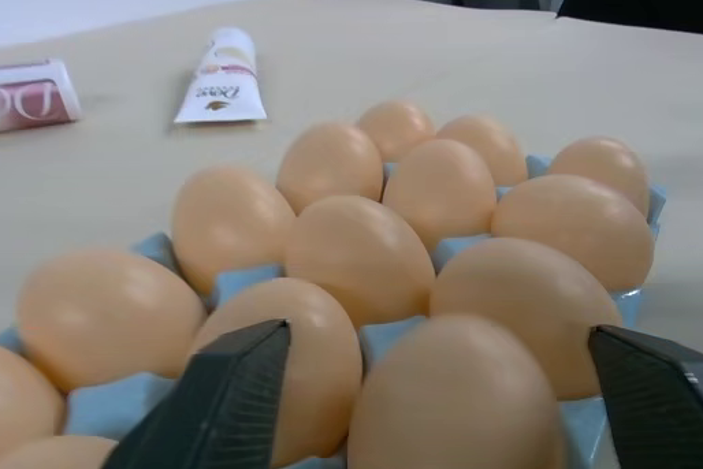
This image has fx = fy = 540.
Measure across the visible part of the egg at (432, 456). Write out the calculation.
Physical span ≈ 3.9 cm
Edge pixels: (348, 456), (565, 456)
Apparent span = 565 - 348 = 217 px
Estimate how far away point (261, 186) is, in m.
0.172
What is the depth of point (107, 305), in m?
0.131
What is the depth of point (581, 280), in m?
0.121
